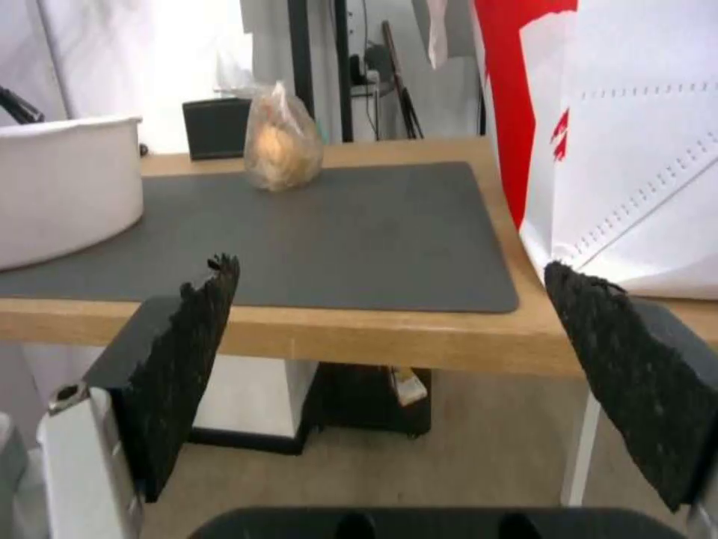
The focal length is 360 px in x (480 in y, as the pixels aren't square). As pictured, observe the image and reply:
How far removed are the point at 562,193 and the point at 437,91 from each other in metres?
2.876

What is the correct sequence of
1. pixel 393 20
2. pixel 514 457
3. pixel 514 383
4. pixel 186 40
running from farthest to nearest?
pixel 393 20
pixel 514 383
pixel 514 457
pixel 186 40

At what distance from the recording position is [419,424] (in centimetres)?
120.9

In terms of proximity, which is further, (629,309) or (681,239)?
(681,239)

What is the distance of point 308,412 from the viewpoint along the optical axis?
4.221 feet

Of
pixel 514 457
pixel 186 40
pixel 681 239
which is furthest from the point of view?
pixel 514 457

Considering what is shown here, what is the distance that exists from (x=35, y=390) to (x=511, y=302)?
5.289 ft

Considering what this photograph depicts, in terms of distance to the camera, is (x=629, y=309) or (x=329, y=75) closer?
(x=629, y=309)

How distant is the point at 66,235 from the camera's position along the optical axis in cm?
36.4

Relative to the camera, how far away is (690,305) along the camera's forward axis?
220mm

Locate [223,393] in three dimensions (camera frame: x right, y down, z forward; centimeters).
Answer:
(-46.9, 30.2, 122.4)

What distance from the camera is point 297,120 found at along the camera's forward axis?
1.596ft

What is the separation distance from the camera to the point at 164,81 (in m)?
0.920

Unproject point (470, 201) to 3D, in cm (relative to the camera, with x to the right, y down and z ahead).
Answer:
(13.5, -6.8, 46.0)

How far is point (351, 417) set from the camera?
1262 millimetres

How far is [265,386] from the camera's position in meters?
1.179

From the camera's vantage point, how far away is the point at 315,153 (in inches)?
20.33

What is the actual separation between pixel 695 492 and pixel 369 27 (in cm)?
309.5

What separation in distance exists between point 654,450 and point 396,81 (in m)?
2.737

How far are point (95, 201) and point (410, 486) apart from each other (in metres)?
1.011

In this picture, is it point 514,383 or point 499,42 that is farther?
point 514,383

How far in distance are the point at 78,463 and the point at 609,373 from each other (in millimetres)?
117

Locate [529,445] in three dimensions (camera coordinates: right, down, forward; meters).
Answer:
(0.548, 0.425, 1.200)
